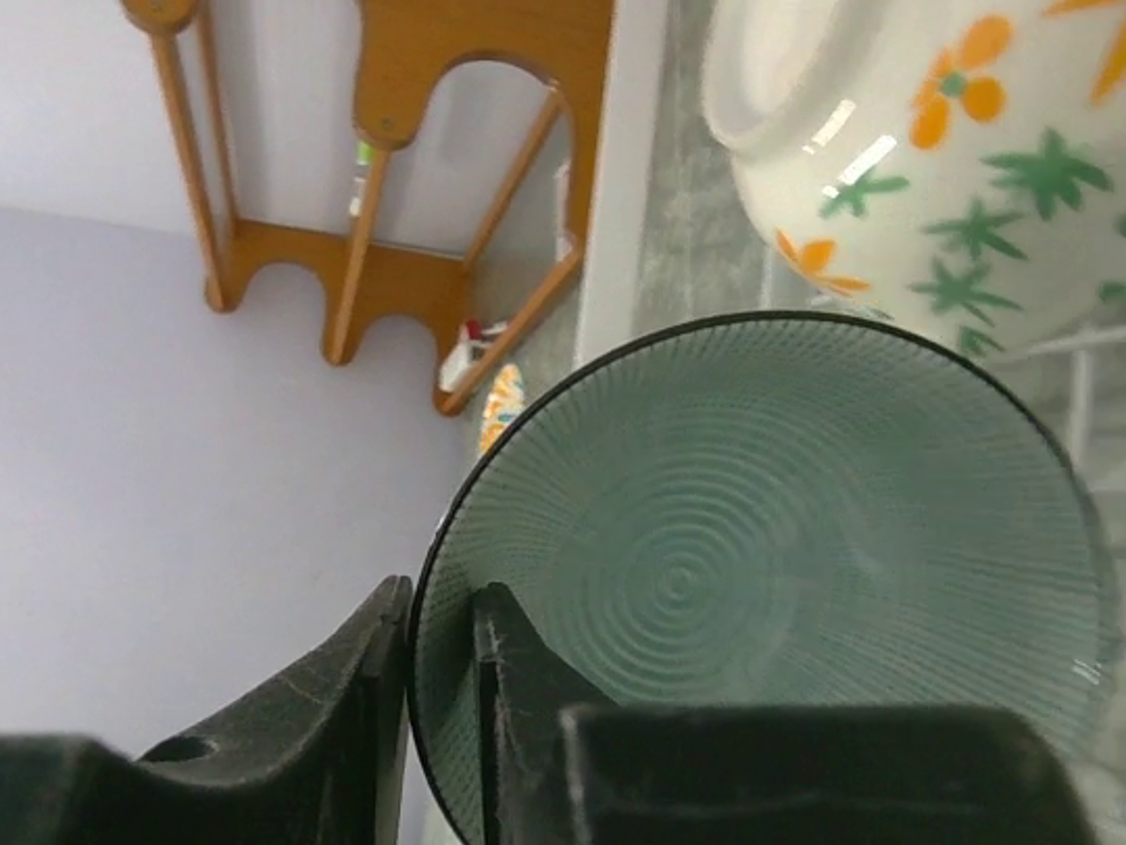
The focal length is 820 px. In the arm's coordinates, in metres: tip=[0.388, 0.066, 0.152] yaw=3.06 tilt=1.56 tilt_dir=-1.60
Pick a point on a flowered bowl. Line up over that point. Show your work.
Flowered bowl: pixel (931, 151)
Spot straight below the gripper: (741, 622)
Offset right in the picture ≈ 0.073 m
Offset up in the picture ≈ 0.047 m
Picture right, in the arm's axes = (cos(yaw), sin(yaw)) = (cos(3.06), sin(3.06)) = (-0.997, 0.082)
Picture up, in the arm's axes = (-sin(yaw), cos(yaw)) = (-0.082, -0.997)
Move = offset right × picture right + offset up × picture up = 0.073 × (-0.997, 0.082) + 0.047 × (-0.082, -0.997) = (-0.077, -0.041) m
Goal = tip + move = (0.388, 0.066) + (-0.077, -0.041) = (0.311, 0.025) m
Length of the move = √((-0.077)² + (-0.041)²) = 0.087 m
Lined up already (within 0.02 m)? 0.087 ≥ 0.02, so no
